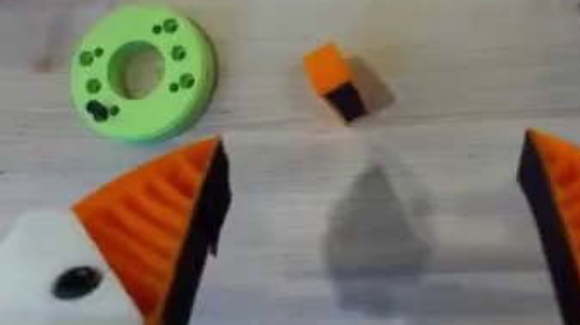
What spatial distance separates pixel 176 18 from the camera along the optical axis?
0.402m

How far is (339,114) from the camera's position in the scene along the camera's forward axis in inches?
14.14

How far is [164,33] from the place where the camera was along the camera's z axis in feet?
1.325

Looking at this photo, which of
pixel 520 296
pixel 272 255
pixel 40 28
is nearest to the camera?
pixel 520 296

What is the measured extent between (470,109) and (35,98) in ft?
0.941

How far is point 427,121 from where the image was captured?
0.382 m

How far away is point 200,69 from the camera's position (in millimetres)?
396

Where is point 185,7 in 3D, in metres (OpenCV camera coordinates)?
(-0.070, -0.104, 0.424)

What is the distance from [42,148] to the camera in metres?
0.436

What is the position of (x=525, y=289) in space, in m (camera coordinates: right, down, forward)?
(0.137, 0.074, 0.361)

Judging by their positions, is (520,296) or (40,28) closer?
(520,296)

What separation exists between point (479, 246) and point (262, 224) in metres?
0.132

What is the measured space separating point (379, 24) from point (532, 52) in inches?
3.83

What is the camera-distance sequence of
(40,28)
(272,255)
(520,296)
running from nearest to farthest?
1. (520,296)
2. (272,255)
3. (40,28)

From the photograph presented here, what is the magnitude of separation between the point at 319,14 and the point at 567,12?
0.514ft

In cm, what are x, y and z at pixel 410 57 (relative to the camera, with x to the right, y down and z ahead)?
(7.6, -6.6, 38.7)

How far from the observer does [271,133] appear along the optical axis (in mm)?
404

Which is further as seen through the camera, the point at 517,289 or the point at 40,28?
the point at 40,28

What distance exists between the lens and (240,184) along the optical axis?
1.329 ft

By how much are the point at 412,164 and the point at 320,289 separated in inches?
3.67

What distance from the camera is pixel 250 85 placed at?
0.409 meters

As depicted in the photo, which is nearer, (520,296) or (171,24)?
(520,296)

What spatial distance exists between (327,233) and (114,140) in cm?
15.2
